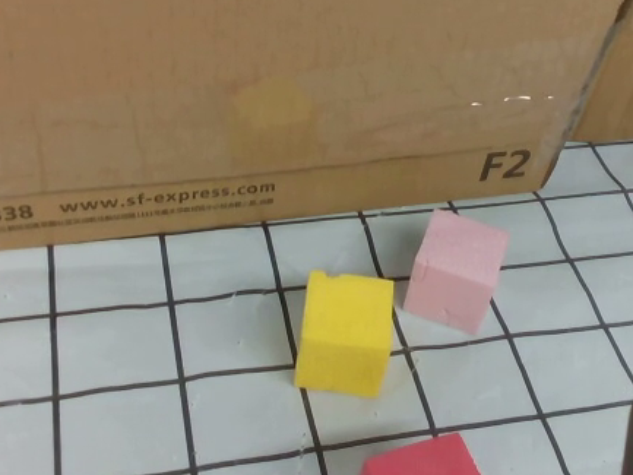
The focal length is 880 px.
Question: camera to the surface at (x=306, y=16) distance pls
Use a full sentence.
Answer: The range from the camera to the surface at (x=306, y=16) is 34.7 cm.

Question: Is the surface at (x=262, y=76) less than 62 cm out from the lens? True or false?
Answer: True

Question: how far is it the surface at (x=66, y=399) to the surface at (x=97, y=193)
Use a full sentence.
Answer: The straight-line distance between the surface at (x=66, y=399) and the surface at (x=97, y=193) is 9.2 cm.

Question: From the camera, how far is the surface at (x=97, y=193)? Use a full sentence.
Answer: The distance from the camera to the surface at (x=97, y=193) is 39.9 cm.

